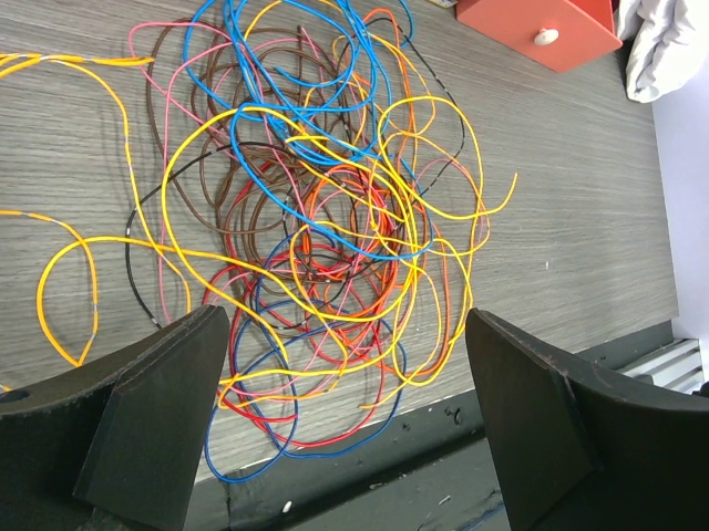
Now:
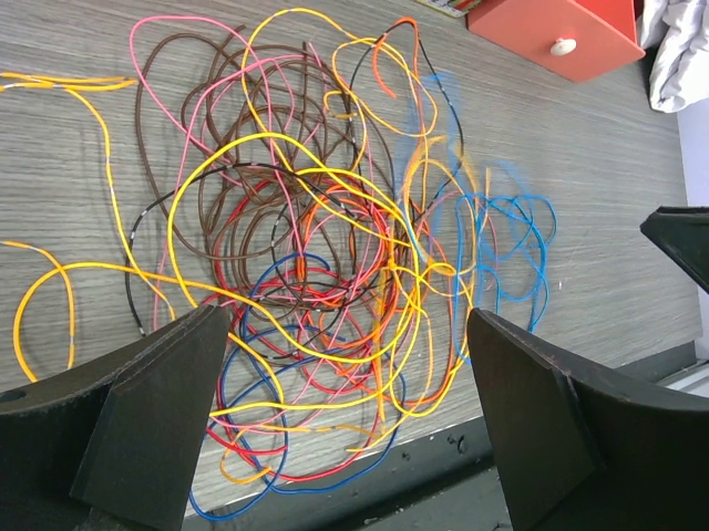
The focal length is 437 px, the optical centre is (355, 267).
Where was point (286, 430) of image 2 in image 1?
[295, 399]
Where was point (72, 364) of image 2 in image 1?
[95, 334]
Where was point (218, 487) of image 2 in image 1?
[234, 452]
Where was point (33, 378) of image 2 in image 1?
[59, 346]
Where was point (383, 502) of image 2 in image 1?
[387, 470]
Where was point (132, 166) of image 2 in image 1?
[145, 144]
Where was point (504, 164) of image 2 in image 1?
[492, 148]
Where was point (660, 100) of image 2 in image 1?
[636, 90]
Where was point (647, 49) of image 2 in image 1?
[624, 40]
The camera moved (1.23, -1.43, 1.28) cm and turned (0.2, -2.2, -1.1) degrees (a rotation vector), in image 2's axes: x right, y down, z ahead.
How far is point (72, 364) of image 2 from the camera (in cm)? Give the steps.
In image 1: (95, 334)
Lens distortion: small
Corrected for the turn = (95, 334) rotated by (-0.2, 2.2, 1.1) degrees = (116, 329)
Disparity in x = 116 - 72 = 44 px
Pixels from centre = 116 - 355 = -239 px
Depth = (focal length * move right - pixels from centre * move ahead) / disparity = (437 * 1.23 - (-239) * 1.28) / 44 = (537.51 - (-305.92)) / 44 = 843.43 / 44 = 19.2 cm
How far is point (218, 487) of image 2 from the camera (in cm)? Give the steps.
In image 1: (234, 452)
Lens distortion: small
Corrected for the turn = (234, 452) rotated by (-0.2, 2.2, 1.1) degrees = (248, 450)
Disparity in y = 450 - 487 = -37 px
Pixels from centre = 450 - 267 = 183 px
Depth = (focal length * move down - pixels from centre * move ahead) / disparity = (437 * (-1.43) - 183 * 1.28) / (-37) = (-624.91 - 234.24) / (-37) = -859.15 / (-37) = 23.2 cm
